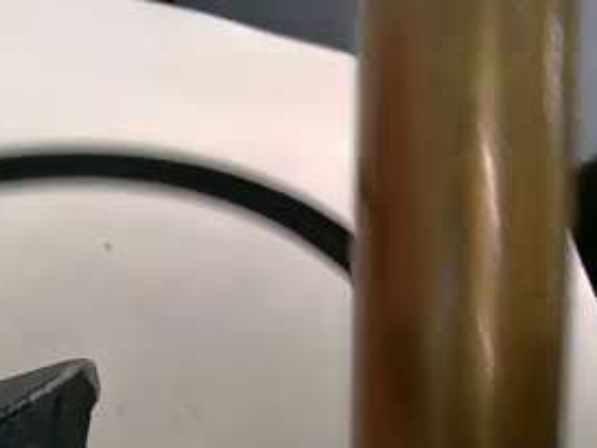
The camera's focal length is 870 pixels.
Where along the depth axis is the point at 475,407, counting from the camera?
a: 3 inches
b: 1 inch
a
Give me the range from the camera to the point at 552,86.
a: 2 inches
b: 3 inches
b
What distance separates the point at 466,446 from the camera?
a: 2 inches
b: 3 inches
b
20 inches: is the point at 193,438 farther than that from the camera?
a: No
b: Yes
a
